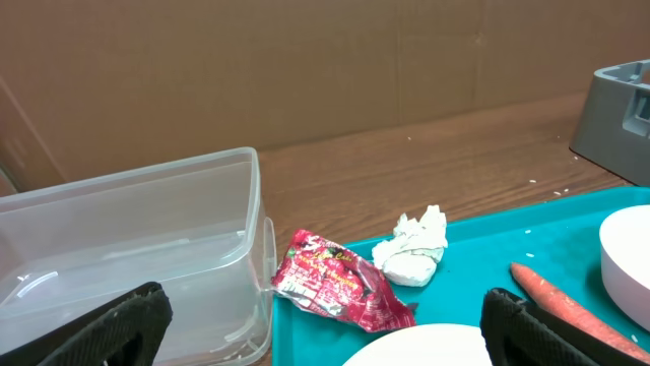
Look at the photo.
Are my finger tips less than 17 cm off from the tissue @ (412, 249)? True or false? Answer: false
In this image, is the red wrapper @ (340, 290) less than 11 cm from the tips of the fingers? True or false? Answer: false
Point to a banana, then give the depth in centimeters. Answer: I'd need a view that shows the banana, and this one doesn't.
